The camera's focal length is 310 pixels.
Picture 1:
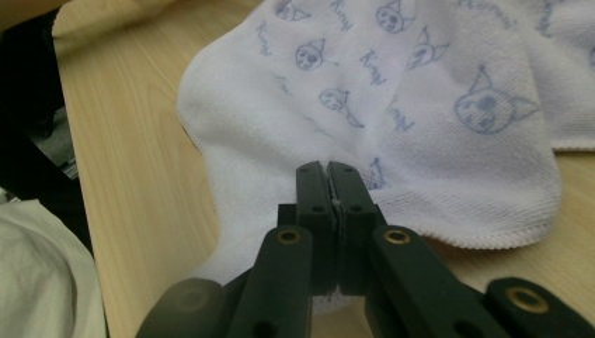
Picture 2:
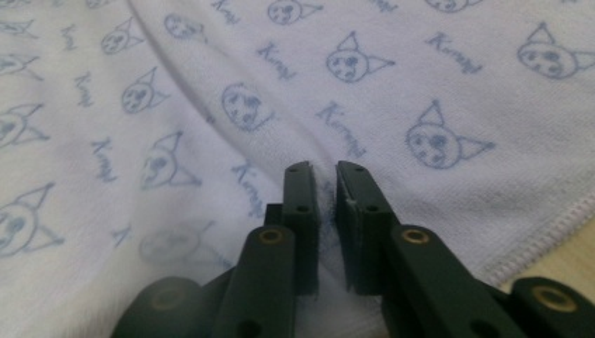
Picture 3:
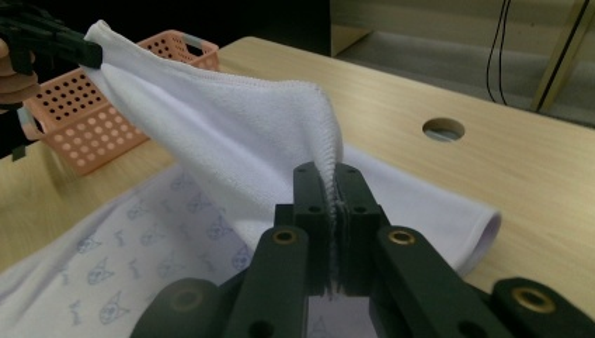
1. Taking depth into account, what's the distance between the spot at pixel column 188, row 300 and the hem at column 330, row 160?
Straight line: 73 mm.
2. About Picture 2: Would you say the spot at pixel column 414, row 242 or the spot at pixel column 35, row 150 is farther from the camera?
The spot at pixel column 35, row 150 is the farther one.
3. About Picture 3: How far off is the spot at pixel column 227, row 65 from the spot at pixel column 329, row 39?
Approximately 969 mm.
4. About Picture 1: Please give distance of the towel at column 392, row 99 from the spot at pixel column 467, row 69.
It's about 40 mm.
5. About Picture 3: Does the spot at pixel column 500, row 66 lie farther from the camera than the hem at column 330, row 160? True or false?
True
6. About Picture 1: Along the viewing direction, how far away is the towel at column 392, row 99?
The towel at column 392, row 99 sits about 164 mm away.
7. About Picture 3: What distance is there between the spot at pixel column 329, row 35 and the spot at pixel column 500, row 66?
About 762 mm.
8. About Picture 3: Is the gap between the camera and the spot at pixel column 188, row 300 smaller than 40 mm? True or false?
False
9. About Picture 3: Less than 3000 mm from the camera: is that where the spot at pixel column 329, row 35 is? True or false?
True
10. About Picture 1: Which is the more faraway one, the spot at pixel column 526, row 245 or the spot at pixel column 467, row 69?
The spot at pixel column 467, row 69 sits farther back.
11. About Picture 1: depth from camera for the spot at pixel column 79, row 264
I'd estimate 237 mm.
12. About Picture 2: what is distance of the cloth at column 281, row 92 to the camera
Estimated at 152 mm.
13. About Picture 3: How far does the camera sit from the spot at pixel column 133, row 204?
Roughly 388 mm.
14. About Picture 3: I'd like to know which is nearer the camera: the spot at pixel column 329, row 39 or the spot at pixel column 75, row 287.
The closer one is the spot at pixel column 75, row 287.
